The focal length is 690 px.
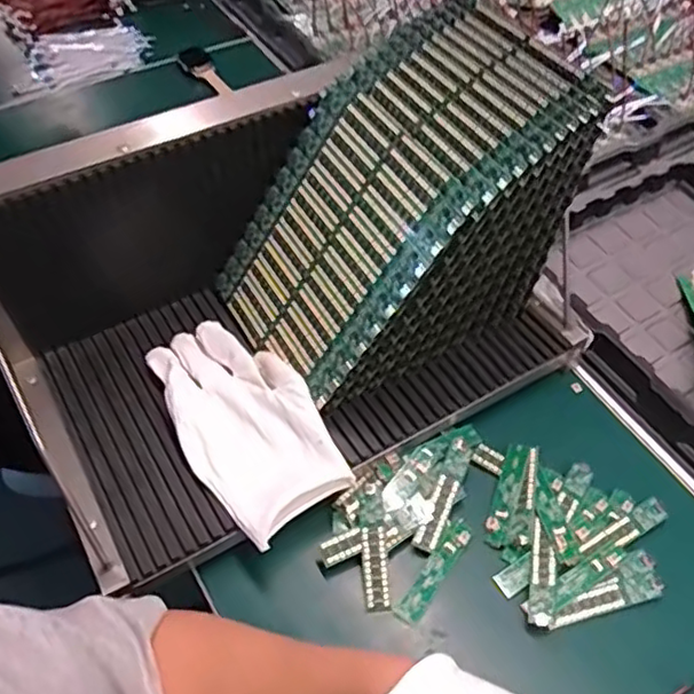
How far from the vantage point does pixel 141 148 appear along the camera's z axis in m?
0.489

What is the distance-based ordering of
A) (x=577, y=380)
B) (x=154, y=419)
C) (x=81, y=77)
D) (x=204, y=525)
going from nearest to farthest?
(x=204, y=525) < (x=154, y=419) < (x=577, y=380) < (x=81, y=77)

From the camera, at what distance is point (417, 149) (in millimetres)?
468

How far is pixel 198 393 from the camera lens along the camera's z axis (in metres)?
0.514

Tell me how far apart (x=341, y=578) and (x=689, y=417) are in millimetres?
296

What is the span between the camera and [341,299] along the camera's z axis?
535 millimetres

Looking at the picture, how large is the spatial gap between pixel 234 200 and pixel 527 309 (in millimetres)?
251

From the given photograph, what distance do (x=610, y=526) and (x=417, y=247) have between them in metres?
0.246

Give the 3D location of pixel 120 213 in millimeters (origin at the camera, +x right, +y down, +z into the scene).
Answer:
(-160, -94, 506)

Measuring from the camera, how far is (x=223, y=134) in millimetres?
512

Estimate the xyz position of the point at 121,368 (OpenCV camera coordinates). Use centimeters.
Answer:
(-17.4, 1.7, 54.2)

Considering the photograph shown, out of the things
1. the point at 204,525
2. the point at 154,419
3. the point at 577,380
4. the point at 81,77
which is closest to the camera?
the point at 204,525

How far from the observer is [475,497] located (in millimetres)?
503

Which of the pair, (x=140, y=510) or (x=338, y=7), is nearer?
(x=140, y=510)

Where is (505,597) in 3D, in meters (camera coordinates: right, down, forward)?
(0.110, 0.173, 0.462)

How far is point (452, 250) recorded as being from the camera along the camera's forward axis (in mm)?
450

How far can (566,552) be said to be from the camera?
46.8 cm

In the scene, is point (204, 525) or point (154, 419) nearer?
point (204, 525)

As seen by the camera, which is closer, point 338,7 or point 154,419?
point 154,419

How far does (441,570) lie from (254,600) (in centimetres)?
13.3

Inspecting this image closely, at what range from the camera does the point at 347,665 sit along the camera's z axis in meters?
0.310

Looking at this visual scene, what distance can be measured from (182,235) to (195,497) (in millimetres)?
204

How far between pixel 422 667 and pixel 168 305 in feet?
1.286
